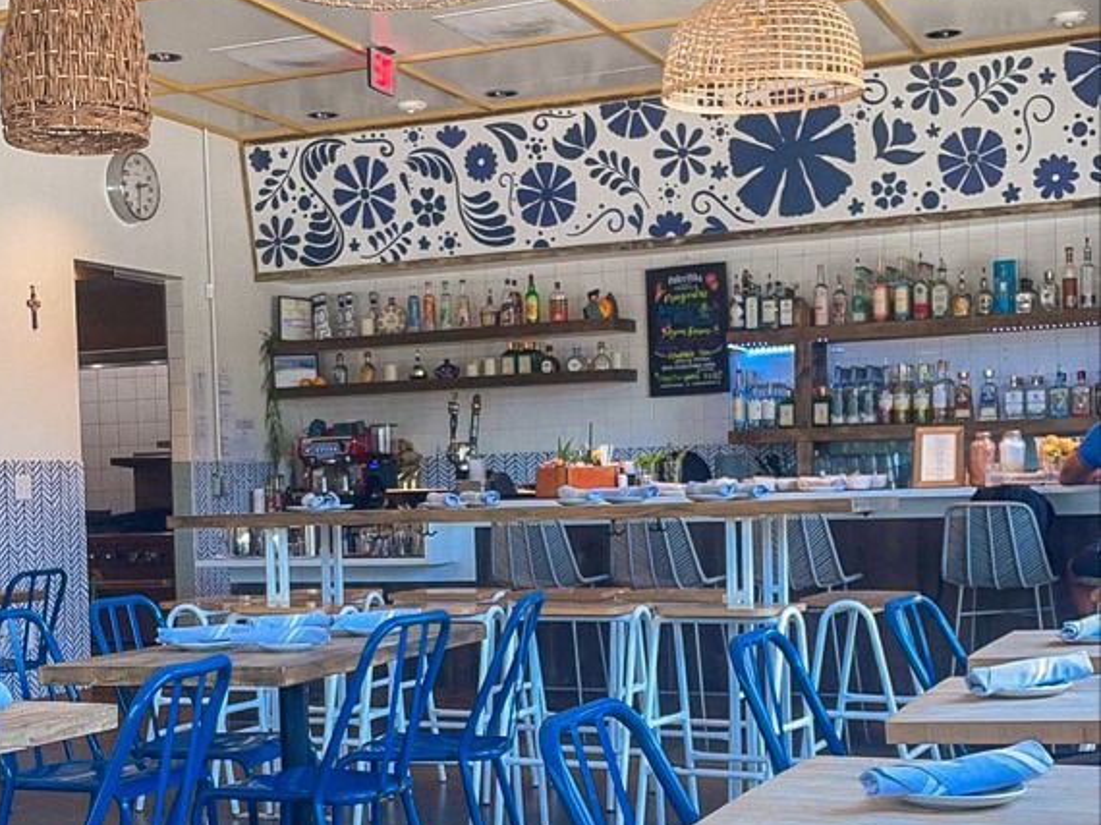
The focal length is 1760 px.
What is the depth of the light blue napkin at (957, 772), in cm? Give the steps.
Opposite edges: (863, 790), (1053, 764)
Real size ≈ 24.5 cm
Size in pixels = √((1053 − 863)² + (790 − 764)²) = 192 px
Distance from the camera = focal length × real size ÷ size in pixels = 1760 × 24.5 ÷ 192 = 224.6 cm
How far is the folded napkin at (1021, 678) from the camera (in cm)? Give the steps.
Opposite edges: (967, 688), (1092, 666)
Real size ≈ 22.1 cm
Size in pixels = √((1092 − 967)² + (688 − 666)²) = 127 px
Distance from the camera = focal length × real size ÷ size in pixels = 1760 × 22.1 ÷ 127 = 306.3 cm
